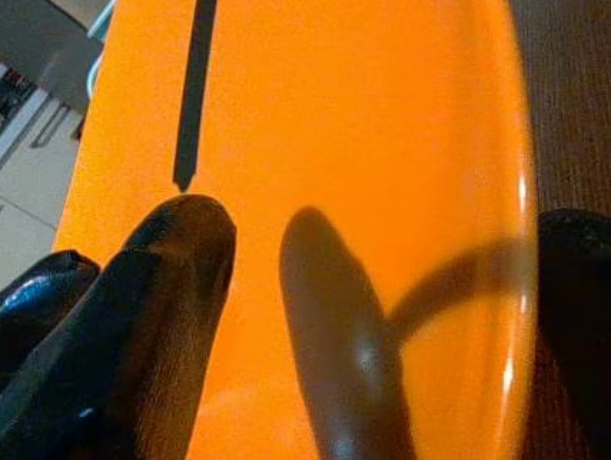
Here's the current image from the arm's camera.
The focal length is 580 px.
Please report the distance between the lens and pixel x=132, y=201. I need it in centimetres. Leave out the unit.
21.3
does pixel x=504, y=258 exceed 20 cm in distance from the camera
No.
Depth to pixel x=281, y=159, please. I need it in centimetres. Leave out the unit.
13.5
how far away is pixel x=133, y=172 from the camera in this shot
I need it in centimetres. Leave out the unit.
21.8
